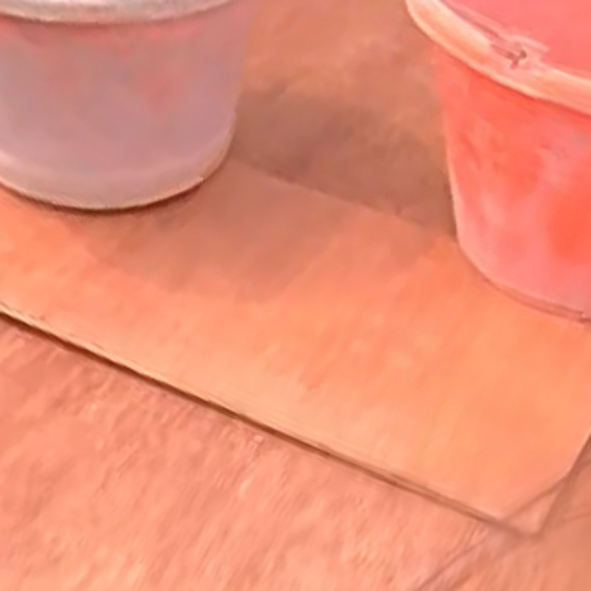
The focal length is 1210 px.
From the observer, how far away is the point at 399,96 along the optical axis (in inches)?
36.51

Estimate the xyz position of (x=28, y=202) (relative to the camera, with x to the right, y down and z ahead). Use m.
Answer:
(-0.163, -0.056, 0.775)

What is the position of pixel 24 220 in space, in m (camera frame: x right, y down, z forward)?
(-0.164, -0.044, 0.765)

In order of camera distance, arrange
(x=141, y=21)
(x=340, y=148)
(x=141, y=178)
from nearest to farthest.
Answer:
1. (x=141, y=21)
2. (x=141, y=178)
3. (x=340, y=148)

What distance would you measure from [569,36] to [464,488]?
321 millimetres

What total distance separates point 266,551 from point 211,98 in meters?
0.283

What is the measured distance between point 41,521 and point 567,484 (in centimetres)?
26.6

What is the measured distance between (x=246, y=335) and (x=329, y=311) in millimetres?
55

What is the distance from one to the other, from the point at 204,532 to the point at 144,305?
159 millimetres

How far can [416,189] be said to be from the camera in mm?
825

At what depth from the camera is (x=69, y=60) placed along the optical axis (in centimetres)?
67.7

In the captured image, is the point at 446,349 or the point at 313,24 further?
the point at 313,24

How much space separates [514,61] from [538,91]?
0.019m

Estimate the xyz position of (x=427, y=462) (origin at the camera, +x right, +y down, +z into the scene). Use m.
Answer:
(0.069, 0.087, 0.624)

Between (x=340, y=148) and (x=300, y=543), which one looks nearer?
(x=300, y=543)

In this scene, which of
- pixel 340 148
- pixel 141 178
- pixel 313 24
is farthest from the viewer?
pixel 313 24

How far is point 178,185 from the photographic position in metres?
0.780

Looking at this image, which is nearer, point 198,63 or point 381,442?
point 381,442

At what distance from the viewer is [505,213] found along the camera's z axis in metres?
0.692

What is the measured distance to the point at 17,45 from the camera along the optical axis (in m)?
0.676

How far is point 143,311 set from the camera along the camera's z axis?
0.697 metres

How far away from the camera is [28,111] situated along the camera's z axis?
2.330 ft

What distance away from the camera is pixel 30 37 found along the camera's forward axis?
67.4cm
